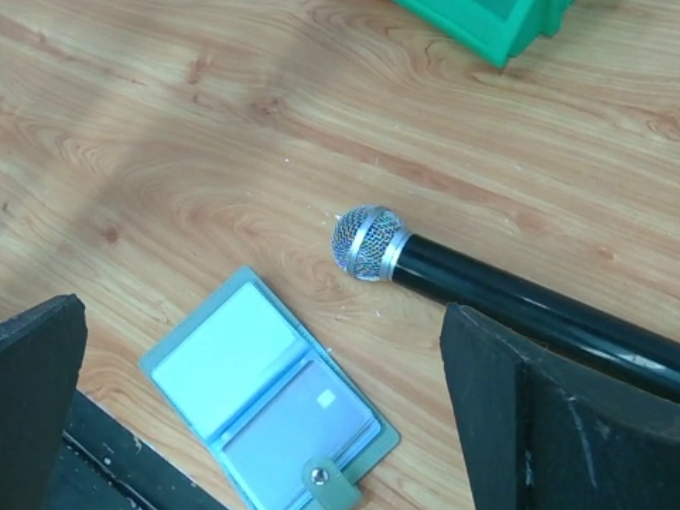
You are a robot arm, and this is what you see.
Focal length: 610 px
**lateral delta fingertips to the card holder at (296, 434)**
That's 0.014m right.

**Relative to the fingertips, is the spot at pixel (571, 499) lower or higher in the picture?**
In the picture, the spot at pixel (571, 499) appears lower than the fingertips.

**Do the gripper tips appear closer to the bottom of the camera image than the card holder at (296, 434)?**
No.

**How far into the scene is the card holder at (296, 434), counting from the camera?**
Maybe 0.388m.

